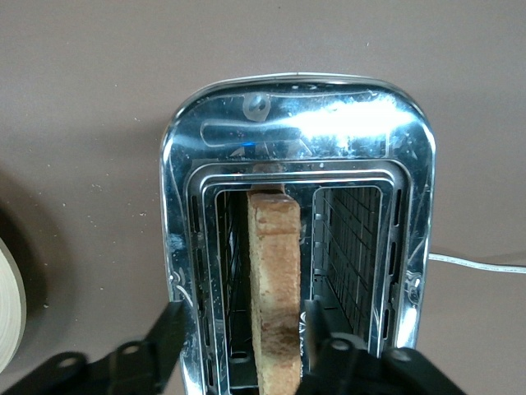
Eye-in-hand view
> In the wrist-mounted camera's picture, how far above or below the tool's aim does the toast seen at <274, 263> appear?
up by 3.7 centimeters
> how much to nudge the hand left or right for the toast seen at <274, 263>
right by 1.5 centimeters
